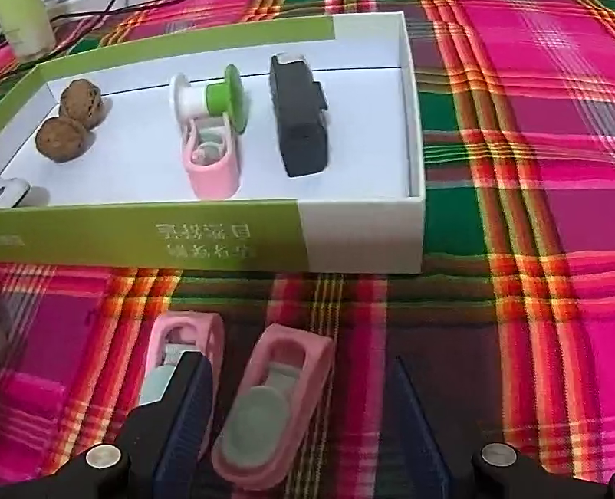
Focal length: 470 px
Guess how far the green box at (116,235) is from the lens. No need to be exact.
About 0.16 m from the camera.

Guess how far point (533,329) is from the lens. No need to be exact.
About 0.14 m from the camera.

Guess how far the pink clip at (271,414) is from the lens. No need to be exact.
About 0.11 m from the camera.

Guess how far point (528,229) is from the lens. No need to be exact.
About 0.16 m from the camera.

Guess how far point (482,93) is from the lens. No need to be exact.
About 0.22 m from the camera.

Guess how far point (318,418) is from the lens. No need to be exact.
About 0.13 m from the camera.

